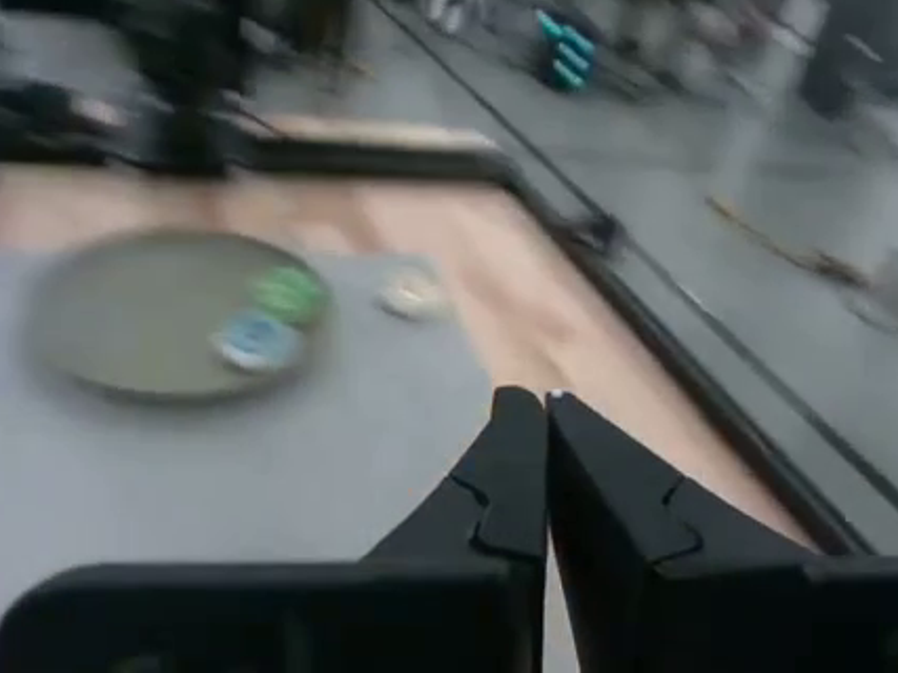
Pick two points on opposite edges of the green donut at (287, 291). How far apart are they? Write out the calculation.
Real size ≈ 5.2 cm
Opposite edges: (258, 279), (319, 309)
Size in the image = sqrt((319 - 258)^2 + (309 - 279)^2) = 68 px
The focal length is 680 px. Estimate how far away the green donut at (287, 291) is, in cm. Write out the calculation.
Depth = focal length * real size / size in the image = 680 * 5.2 / 68 = 52.0 cm
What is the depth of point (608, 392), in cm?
53.2
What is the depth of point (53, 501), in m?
0.346
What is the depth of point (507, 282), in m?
0.640
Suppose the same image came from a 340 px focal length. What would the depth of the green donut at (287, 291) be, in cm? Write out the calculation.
Depth = focal length * real size / size in the image = 340 * 5.2 / 68 = 26.0 cm
